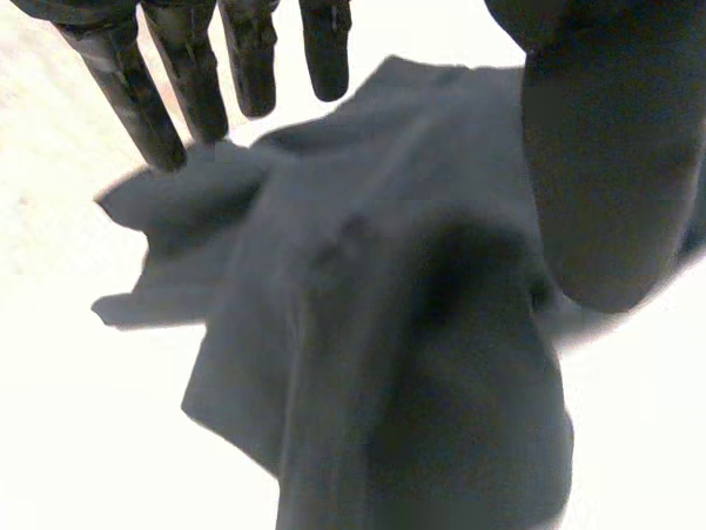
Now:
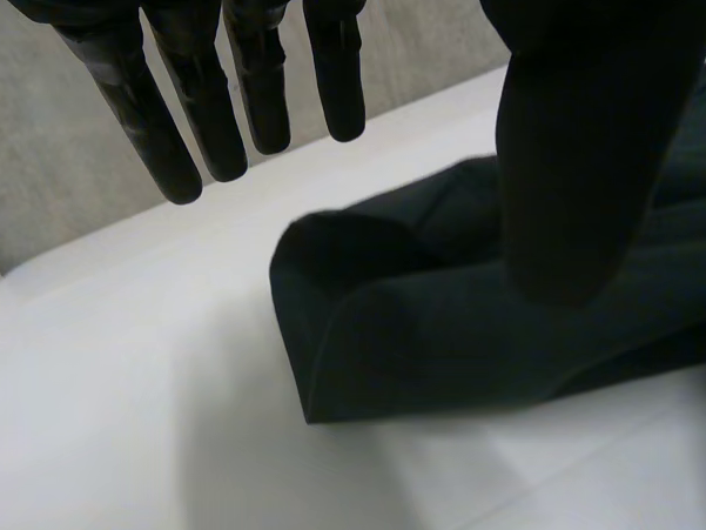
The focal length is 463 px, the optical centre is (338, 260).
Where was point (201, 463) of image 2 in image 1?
out of view
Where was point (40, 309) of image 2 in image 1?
out of view
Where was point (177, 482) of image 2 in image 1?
out of view
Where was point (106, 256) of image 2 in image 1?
out of view
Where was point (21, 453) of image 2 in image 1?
out of view
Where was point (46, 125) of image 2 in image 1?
out of view
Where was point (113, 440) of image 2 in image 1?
out of view
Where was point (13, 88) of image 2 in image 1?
out of view
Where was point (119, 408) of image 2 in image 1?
out of view
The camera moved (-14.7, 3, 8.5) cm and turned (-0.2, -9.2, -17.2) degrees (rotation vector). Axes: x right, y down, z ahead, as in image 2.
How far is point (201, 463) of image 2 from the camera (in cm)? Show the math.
Same point in image 1: out of view, so can't triangulate
Estimated depth ~ 19.9 cm
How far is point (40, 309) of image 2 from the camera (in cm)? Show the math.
Same point in image 1: out of view, so can't triangulate
Estimated depth ~ 41.8 cm
